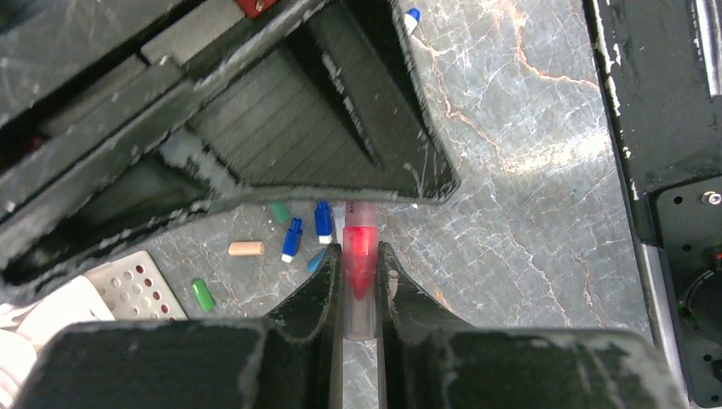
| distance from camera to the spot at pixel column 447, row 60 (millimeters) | 286 |
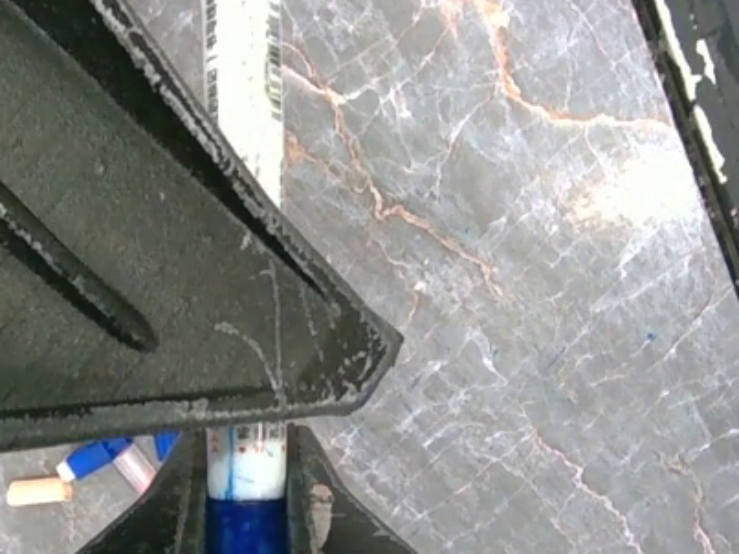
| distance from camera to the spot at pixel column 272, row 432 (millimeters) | 115 |
